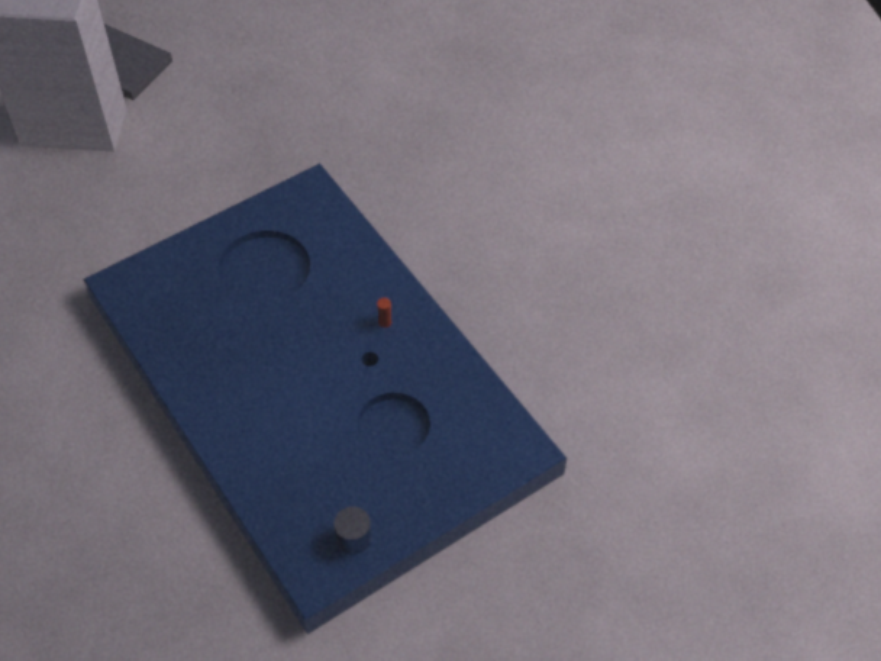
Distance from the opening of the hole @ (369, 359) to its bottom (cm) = 0.7
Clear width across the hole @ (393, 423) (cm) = 2.5
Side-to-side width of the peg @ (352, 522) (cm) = 1.1
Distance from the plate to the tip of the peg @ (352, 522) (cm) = 1.1
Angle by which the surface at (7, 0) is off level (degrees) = 0
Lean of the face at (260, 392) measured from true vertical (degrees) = 90
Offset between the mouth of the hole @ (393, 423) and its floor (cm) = 0.5
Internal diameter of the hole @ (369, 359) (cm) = 0.6
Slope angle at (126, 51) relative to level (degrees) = 0
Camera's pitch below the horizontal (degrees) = 55
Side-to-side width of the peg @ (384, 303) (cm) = 0.5
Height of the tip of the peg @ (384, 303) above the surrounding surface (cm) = 1.2
